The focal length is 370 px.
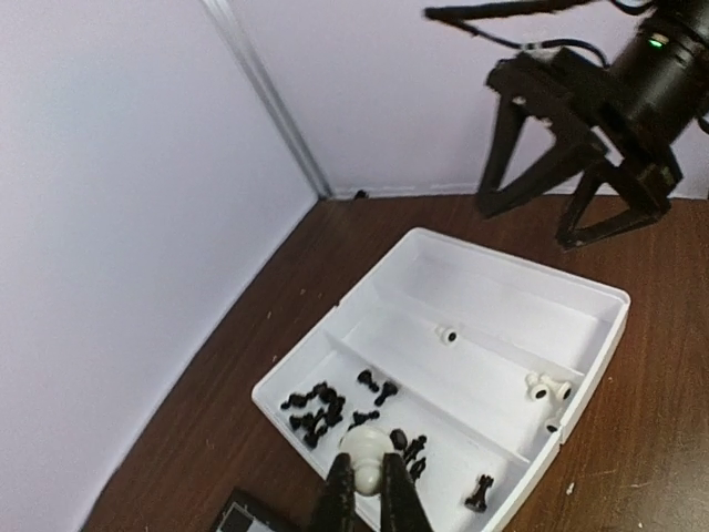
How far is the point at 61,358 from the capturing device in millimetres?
382

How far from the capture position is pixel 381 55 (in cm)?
48.3

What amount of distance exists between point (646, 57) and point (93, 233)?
0.591m

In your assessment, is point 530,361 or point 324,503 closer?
point 324,503

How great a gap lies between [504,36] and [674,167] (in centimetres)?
32.2

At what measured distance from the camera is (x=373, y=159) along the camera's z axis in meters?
0.653

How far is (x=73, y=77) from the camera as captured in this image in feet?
1.174

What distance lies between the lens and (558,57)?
0.153 metres

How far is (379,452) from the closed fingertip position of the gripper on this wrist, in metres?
0.006

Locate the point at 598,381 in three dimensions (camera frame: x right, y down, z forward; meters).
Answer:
(0.197, 0.088, 0.263)

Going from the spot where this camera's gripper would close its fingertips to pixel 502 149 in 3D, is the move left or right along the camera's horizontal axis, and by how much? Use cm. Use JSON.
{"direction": "right", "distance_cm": 6.9}

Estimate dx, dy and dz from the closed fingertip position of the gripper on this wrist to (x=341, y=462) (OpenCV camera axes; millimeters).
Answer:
(-7, -6, -7)

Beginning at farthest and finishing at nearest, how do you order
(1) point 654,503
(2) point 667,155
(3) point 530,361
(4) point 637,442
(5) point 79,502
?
(5) point 79,502
(3) point 530,361
(4) point 637,442
(1) point 654,503
(2) point 667,155

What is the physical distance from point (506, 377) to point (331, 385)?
0.179 metres

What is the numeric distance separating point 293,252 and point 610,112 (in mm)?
539

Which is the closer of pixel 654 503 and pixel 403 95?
pixel 654 503

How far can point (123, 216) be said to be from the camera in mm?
453

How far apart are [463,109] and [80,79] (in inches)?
21.87

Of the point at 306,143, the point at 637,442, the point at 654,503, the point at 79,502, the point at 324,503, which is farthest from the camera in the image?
the point at 306,143

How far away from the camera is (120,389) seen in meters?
0.452

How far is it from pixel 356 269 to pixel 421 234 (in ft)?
0.382

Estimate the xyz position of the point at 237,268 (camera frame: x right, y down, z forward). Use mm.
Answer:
(-219, -14, 618)

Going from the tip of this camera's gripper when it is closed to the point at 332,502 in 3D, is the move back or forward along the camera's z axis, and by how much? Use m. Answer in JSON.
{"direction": "back", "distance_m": 0.024}

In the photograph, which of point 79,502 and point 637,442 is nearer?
point 637,442

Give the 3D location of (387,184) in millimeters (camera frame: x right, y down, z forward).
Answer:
(42, -172, 684)

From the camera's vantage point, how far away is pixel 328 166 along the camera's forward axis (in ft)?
2.375

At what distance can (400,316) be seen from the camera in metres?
0.414
